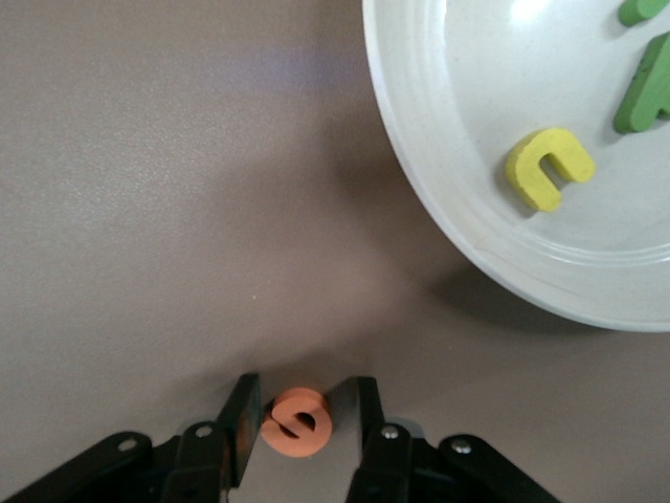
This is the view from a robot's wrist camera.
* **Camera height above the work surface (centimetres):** 14
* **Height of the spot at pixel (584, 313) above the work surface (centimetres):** 3
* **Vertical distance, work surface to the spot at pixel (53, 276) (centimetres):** 0
